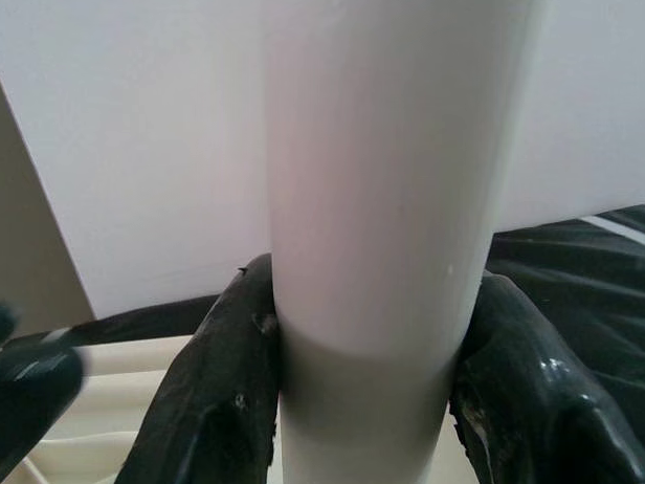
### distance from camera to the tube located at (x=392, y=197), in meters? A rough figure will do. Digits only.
0.06

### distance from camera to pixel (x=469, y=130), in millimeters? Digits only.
54

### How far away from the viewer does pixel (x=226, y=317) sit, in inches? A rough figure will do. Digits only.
3

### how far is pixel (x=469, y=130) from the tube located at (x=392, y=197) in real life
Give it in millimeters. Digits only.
13

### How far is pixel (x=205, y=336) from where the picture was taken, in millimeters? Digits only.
65

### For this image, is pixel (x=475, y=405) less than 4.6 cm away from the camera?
No.

